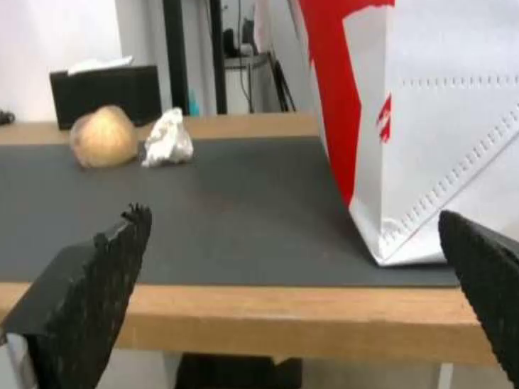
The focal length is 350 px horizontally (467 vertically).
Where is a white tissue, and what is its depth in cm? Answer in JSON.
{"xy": [168, 143], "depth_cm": 48.0}
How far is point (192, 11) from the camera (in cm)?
132.7
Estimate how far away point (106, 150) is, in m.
0.481
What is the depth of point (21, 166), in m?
0.538
